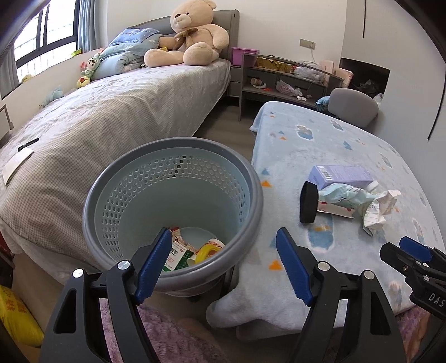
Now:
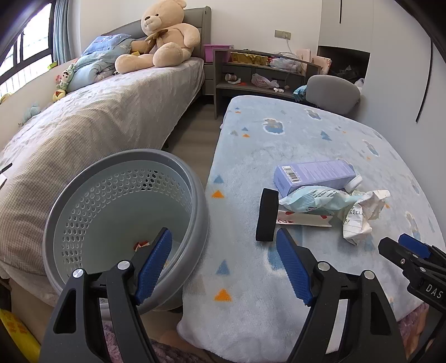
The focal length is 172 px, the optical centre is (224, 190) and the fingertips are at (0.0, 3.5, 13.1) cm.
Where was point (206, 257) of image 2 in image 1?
[261, 233]
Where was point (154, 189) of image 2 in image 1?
[199, 176]
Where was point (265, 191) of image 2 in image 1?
[307, 184]
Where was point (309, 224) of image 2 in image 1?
[338, 214]
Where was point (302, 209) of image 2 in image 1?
[335, 199]
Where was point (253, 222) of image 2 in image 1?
[295, 208]
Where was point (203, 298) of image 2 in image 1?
[259, 267]
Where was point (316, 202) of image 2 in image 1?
[347, 193]
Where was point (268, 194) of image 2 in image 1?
[310, 186]
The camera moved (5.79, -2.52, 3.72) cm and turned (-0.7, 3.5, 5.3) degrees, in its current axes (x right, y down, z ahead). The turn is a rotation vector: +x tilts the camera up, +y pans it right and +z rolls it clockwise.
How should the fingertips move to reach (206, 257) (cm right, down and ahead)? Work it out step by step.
Match in image 1: (261, 233)
Lens distortion: small
Without the rotation = (261, 233) rotated by (0.7, -3.5, -5.3) degrees = (254, 227)
Parallax in x = 254 - 206 = 48 px
Pixels from centre = 254 - 224 = 30 px
Depth = (focal length · move right - pixels from centre · move ahead) / parallax = (172 · 5.79 - 30 · 3.72) / 48 = (995.88 - 111.6) / 48 = 884.28 / 48 = 18.4 cm
Right of the camera ≈ -2.0 cm
Down from the camera ≈ 7.5 cm
From the fingertips = (right, down, depth) - fingertips = (-2.0, 7.5, 18.4) - (0.0, 3.5, 13.1) = (-2.0, 4.0, 5.3) cm
Between the fingers? no
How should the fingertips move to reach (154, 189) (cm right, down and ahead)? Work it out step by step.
Match in image 1: (199, 176)
Lens distortion: too large to triangulate
Depth ≈ 31.0 cm
Right of the camera ≈ -13.2 cm
Down from the camera ≈ -0.3 cm
From the fingertips = (right, down, depth) - fingertips = (-13.2, -0.3, 31.0) - (0.0, 3.5, 13.1) = (-13.2, -3.8, 17.9) cm
Between the fingers? no
